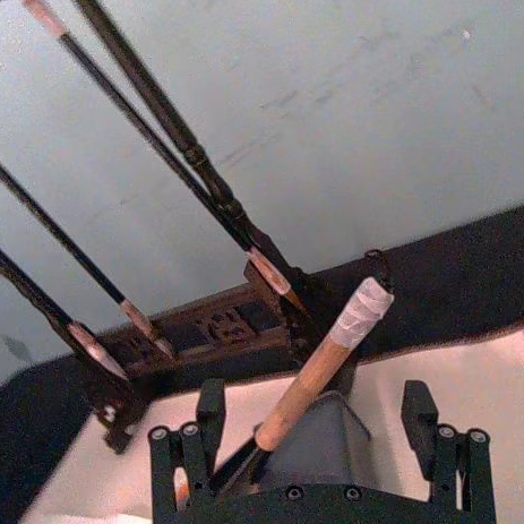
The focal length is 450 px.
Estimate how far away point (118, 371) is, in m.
0.43
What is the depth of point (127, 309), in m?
0.36
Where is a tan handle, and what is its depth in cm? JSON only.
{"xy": [370, 300], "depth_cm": 18.2}
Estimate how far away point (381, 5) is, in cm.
33.6
